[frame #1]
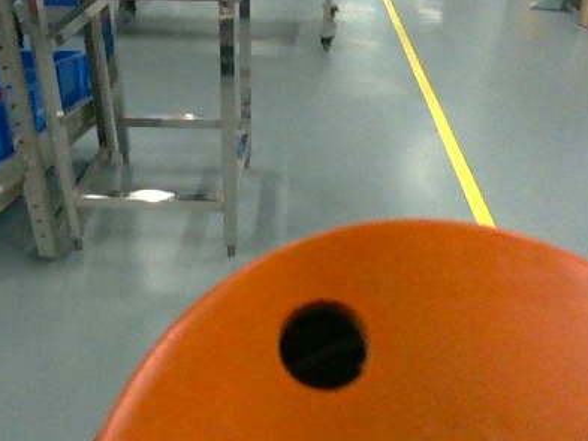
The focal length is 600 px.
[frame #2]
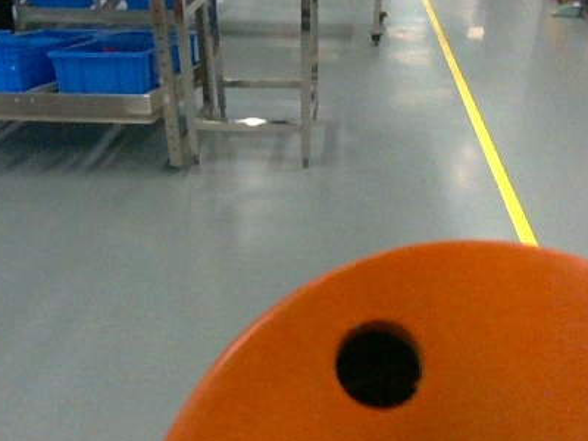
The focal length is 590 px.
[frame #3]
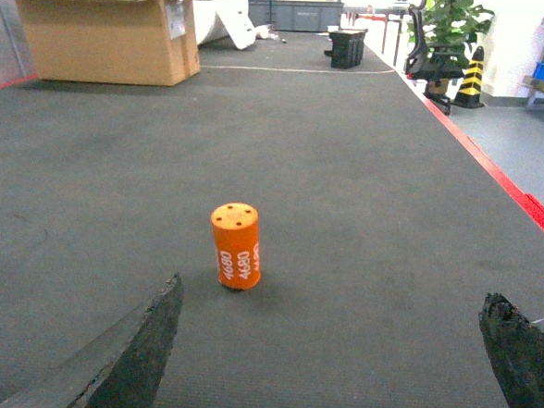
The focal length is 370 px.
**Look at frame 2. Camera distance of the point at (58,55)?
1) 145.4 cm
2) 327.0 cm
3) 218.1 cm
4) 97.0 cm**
3

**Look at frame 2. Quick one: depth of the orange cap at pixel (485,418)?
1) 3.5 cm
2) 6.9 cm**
2

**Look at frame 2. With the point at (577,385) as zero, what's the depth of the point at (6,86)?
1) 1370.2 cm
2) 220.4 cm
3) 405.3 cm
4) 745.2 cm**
2

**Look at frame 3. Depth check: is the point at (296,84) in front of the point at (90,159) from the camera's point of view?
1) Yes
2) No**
2

